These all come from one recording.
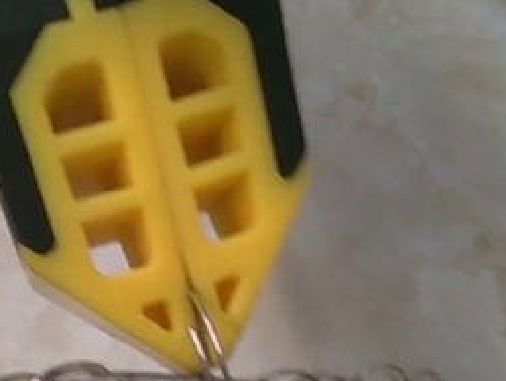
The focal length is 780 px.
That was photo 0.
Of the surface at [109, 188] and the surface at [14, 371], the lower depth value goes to the surface at [109, 188].
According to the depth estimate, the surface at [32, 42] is 11.8 cm from the camera.
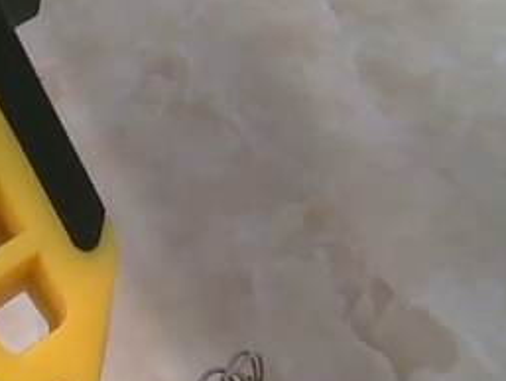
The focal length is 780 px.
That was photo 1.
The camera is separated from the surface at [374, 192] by 30.5 cm.
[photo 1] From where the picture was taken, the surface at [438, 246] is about 29.3 cm away.
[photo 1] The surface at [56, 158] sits 10.0 cm from the camera.
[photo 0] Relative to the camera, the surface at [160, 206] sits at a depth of 12.7 cm.
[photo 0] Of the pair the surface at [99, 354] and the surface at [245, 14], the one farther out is the surface at [99, 354].
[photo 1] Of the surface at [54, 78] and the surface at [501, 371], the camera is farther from the surface at [54, 78].
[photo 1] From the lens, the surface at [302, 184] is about 30.6 cm away.
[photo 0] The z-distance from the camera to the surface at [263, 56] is 13.2 cm.
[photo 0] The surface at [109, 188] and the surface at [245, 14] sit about 3.6 cm from each other.
